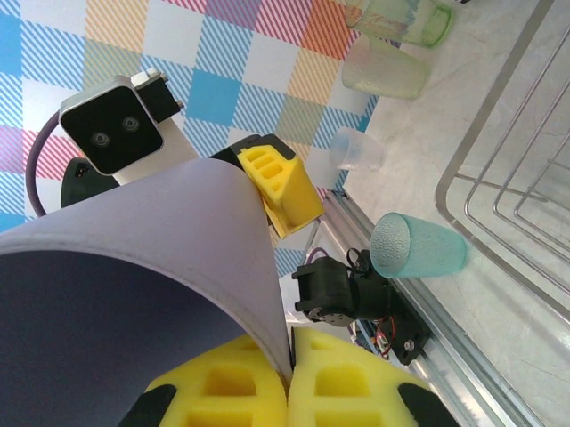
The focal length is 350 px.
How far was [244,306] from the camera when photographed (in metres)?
0.064

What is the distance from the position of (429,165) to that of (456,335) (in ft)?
0.771

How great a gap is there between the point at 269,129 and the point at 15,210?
20.02 inches

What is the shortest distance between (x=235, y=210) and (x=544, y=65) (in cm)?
42.2

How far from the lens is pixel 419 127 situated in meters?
0.539

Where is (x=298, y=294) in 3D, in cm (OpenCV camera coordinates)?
(2.5, 11.1, 49.0)

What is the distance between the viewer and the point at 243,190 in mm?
137

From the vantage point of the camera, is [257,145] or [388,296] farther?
[388,296]

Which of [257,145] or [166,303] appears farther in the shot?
[257,145]

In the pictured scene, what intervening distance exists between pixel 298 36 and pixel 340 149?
224mm

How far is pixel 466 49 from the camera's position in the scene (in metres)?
0.472

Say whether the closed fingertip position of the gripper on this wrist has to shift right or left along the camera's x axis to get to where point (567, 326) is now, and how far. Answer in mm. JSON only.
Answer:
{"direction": "right", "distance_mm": 255}

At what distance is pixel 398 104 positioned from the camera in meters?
0.598

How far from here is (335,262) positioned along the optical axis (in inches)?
19.64

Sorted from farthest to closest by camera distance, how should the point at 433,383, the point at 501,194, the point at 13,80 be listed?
the point at 13,80 > the point at 433,383 > the point at 501,194

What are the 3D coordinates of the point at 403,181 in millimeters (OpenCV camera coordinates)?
(195, -54, 554)

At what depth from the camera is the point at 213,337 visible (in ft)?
0.414

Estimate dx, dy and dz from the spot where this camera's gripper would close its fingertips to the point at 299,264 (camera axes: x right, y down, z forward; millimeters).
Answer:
(46, 90, 783)

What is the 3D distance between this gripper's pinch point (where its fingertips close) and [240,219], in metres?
0.037

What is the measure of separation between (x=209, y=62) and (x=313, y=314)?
1.507 ft

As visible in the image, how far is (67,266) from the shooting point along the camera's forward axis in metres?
0.106

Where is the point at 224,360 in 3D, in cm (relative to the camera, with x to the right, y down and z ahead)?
(-1.2, 3.0, 7.2)

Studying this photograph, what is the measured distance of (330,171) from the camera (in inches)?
30.57

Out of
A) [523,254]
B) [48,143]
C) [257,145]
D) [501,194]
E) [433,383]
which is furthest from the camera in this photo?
[48,143]

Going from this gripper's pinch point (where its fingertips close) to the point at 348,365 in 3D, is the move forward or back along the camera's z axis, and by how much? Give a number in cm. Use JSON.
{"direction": "back", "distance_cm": 2.3}

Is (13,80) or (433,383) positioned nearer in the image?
(433,383)

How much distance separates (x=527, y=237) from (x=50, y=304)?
0.409 metres
